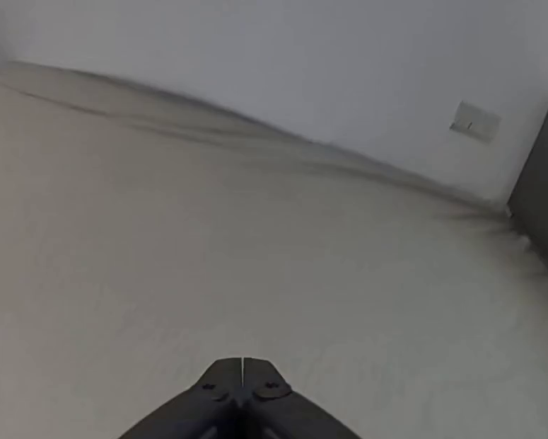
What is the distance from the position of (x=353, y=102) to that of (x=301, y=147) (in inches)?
9.92

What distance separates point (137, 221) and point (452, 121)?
1120mm

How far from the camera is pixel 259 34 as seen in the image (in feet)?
3.96

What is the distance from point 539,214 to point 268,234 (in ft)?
3.21

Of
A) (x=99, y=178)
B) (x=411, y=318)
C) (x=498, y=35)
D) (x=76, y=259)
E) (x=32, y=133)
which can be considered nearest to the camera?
(x=76, y=259)

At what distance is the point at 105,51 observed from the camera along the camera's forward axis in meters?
1.25

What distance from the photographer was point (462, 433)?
455mm

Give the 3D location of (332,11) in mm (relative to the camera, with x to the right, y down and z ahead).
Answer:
(196, -656, 1158)

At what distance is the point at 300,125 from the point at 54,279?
1.02 metres

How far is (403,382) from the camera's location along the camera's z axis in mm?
516

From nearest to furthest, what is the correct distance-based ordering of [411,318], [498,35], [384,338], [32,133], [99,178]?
1. [384,338]
2. [411,318]
3. [99,178]
4. [32,133]
5. [498,35]

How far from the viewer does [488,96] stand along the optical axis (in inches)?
48.69

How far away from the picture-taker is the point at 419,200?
1.16 m

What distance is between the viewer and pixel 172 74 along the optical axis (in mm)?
1283

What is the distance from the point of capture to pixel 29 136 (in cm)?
78.5

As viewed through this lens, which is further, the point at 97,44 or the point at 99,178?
the point at 97,44

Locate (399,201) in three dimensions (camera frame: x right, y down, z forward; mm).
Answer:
(353, -48, 1096)

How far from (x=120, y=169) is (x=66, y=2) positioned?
2.894ft

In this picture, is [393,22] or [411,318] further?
[393,22]

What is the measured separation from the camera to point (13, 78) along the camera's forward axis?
107.0 cm

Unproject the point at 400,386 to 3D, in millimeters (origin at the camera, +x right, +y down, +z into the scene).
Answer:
(175, 229, 508)

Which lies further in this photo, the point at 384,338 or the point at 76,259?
the point at 384,338

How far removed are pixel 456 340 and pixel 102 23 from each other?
1.40 metres
